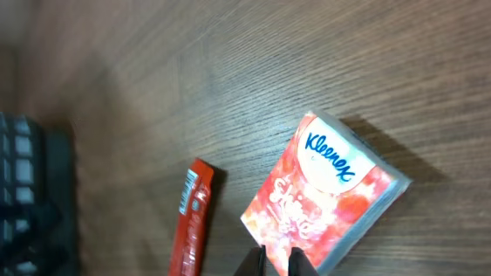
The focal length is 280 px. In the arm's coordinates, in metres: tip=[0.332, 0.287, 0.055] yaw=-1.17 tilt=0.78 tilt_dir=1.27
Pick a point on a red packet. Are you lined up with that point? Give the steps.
Red packet: at (332, 186)
Spot straight below the gripper: (324, 239)
Error right in the picture: about 0.003 m
Error up in the picture: about 0.023 m
Picture right, in the arm's axes = (cos(yaw), sin(yaw)) = (cos(-1.17), sin(-1.17)) = (0.390, -0.921)
Picture up, in the arm's axes = (-sin(yaw), cos(yaw)) = (0.921, 0.390)
Move = error right * picture right + error up * picture up = 0.003 * (0.390, -0.921) + 0.023 * (0.921, 0.390) = (0.022, 0.006) m
Goal = tip + move = (0.332, 0.287) + (0.022, 0.006) = (0.354, 0.293) m
Length of the move = sqrt(0.022^2 + 0.006^2) = 0.023 m
Lined up (within 0.02 m)? 0.023 >= 0.02, so no
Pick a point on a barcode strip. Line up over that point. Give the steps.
Barcode strip: at (190, 175)
Spot straight below the gripper: (324, 239)
Error right in the picture: about -0.128 m
Error up in the picture: about 0.025 m
Picture right, in the arm's axes = (cos(yaw), sin(yaw)) = (cos(-1.17), sin(-1.17)) = (0.390, -0.921)
Picture up, in the arm's axes = (-sin(yaw), cos(yaw)) = (0.921, 0.390)
Move = error right * picture right + error up * picture up = -0.128 * (0.390, -0.921) + 0.025 * (0.921, 0.390) = (-0.027, 0.128) m
Goal = tip + move = (0.332, 0.287) + (-0.027, 0.128) = (0.305, 0.415) m
Length of the move = sqrt((-0.027)^2 + 0.128^2) = 0.131 m
Lined up before the move (within 0.02 m)? 0.131 >= 0.02, so no
